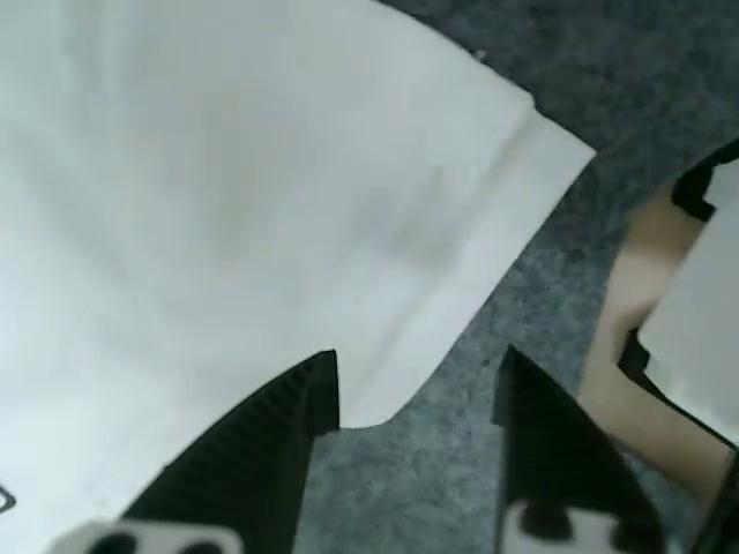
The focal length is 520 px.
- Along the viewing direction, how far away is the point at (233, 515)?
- From where the picture was taken, the point at (233, 515) is about 8.3cm away.
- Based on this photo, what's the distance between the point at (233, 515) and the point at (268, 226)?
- The estimated distance from the point at (268, 226) to the point at (233, 515) is 9.7cm.
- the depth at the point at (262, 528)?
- The camera's distance to the point at (262, 528) comes out to 8.2cm.
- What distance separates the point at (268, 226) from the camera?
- The camera is separated from the point at (268, 226) by 16.4cm.
